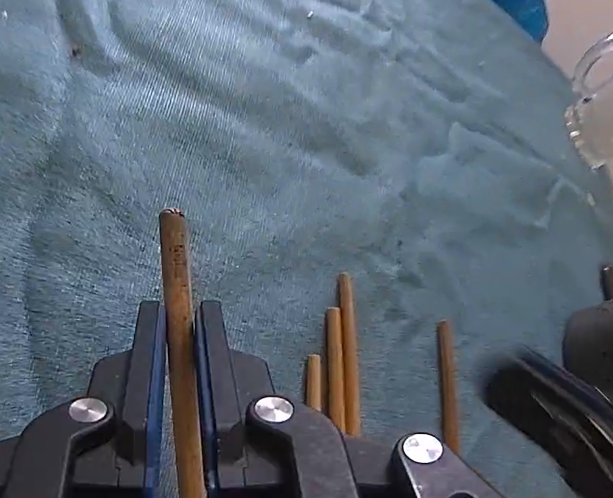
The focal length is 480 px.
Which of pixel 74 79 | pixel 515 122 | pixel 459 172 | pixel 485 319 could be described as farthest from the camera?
pixel 515 122

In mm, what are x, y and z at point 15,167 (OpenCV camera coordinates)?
(-99, -27, 141)

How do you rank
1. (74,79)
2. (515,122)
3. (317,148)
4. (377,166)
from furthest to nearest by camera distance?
(515,122) → (377,166) → (317,148) → (74,79)

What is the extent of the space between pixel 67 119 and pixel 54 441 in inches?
5.15

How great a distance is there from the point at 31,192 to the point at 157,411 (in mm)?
102

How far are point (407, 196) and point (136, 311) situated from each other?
0.16 meters

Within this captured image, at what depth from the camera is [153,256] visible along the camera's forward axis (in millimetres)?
164

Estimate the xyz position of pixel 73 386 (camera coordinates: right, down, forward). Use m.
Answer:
(-0.071, 0.046, 0.134)

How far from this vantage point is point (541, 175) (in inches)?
14.73

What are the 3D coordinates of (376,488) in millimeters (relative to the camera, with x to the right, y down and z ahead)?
(14, 40, 73)

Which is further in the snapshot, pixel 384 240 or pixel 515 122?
pixel 515 122

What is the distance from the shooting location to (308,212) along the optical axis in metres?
0.21

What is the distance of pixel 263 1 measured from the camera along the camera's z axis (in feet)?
0.79

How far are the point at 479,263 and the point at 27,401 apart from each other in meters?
0.25

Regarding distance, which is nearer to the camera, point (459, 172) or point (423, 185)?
point (423, 185)

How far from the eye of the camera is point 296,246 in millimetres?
202

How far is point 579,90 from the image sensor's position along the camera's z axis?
0.46 metres

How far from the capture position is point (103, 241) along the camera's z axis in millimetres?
154

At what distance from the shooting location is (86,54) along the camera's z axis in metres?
0.17

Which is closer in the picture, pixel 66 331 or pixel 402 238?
pixel 66 331

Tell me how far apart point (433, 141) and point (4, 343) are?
255 mm

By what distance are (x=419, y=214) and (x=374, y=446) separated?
0.19 m

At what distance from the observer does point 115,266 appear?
0.15 meters
